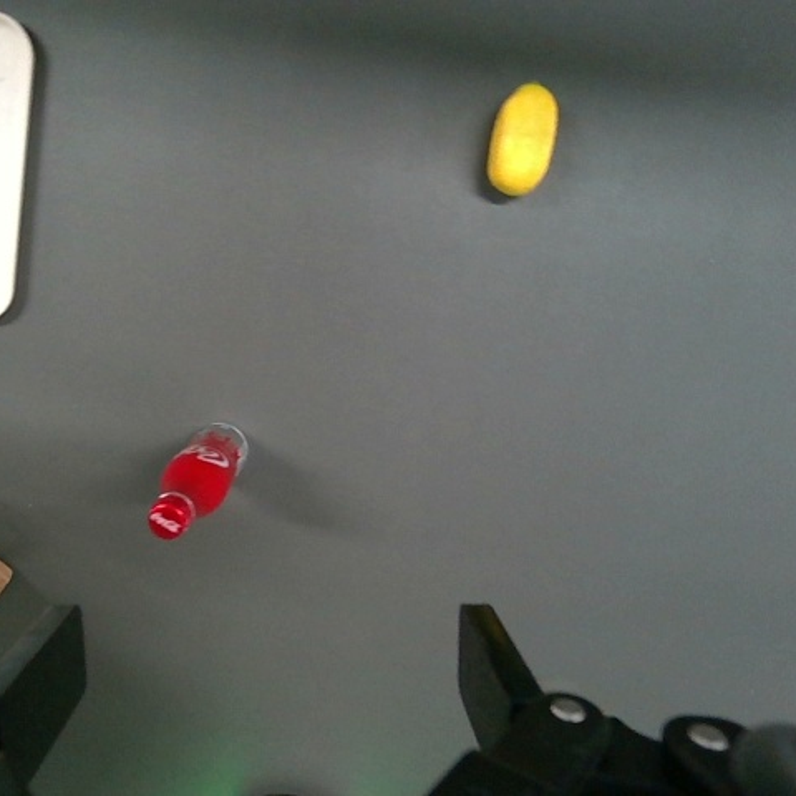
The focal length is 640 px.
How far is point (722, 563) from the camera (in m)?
0.616
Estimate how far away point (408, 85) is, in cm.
54.8
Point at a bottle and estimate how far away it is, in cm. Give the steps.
Pixel: (199, 476)
Endpoints: (172, 458), (221, 504)
Size in the image = √((221 − 172)² + (504 − 458)²) = 67 px
Physical size ≈ 5.2 cm
Distance = focal length × physical size / size in the image = 640 × 5.2 / 67 = 49.7 cm
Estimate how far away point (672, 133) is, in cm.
54.5
